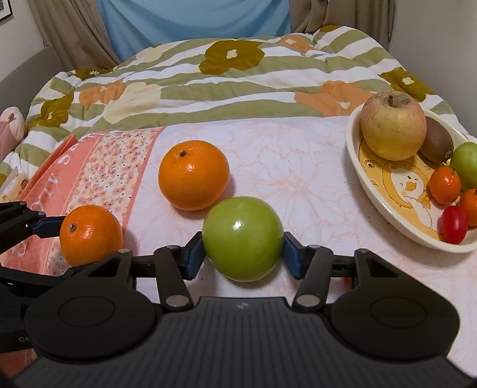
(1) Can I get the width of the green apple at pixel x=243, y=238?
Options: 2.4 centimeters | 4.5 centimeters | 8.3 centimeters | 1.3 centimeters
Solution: 4.5 centimeters
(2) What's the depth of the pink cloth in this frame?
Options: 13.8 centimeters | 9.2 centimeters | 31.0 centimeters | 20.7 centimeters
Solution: 20.7 centimeters
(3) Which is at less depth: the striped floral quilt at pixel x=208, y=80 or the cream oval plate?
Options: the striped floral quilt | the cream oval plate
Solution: the cream oval plate
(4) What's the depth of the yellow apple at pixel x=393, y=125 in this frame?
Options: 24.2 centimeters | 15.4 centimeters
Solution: 15.4 centimeters
